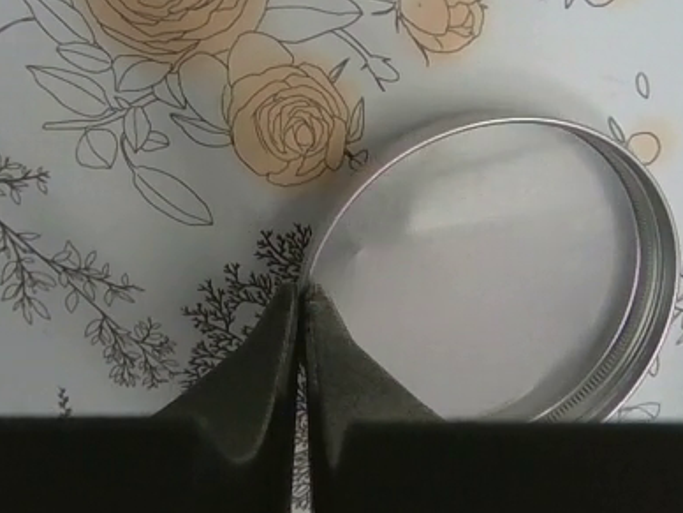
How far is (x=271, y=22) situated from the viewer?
0.14 m

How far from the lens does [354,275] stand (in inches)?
6.32

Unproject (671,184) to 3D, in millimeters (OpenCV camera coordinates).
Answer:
(78, -17, 165)

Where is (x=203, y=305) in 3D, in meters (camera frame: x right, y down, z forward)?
(-0.032, 0.011, 0.161)

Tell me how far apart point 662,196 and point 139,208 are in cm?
11.7

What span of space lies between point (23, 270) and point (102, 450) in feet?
0.44

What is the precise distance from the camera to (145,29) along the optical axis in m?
0.14

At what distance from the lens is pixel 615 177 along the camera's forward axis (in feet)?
0.53

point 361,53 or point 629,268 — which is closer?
point 361,53

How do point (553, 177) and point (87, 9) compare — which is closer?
point (87, 9)

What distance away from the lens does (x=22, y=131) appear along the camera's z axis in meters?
0.14

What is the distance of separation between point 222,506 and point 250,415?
3.5 centimetres

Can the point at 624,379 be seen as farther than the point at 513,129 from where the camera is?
Yes

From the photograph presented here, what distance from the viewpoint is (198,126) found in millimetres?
146

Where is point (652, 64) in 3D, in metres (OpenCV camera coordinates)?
(0.069, -0.043, 0.154)

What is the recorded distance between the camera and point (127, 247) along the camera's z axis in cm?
15.3

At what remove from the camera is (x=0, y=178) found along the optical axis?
14.4 cm

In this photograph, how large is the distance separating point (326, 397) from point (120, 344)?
0.09 meters

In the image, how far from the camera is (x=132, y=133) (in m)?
0.14

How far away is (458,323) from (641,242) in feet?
0.15
